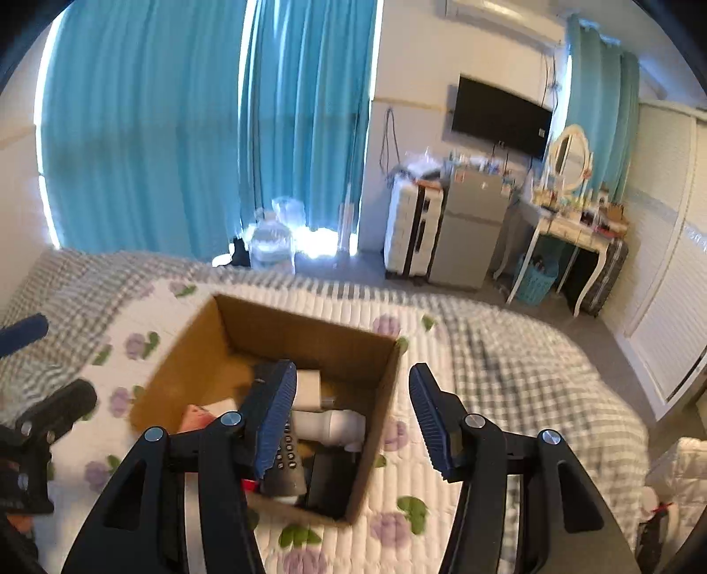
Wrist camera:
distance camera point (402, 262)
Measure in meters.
Its depth is about 1.74 m.
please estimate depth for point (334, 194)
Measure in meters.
Somewhere near 2.00 m.
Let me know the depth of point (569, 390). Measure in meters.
0.27 m or so.
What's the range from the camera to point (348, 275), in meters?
It's roughly 1.89 m from the lens.
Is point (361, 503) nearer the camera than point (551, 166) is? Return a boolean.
True
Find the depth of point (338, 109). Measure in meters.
Estimated at 1.62 m.
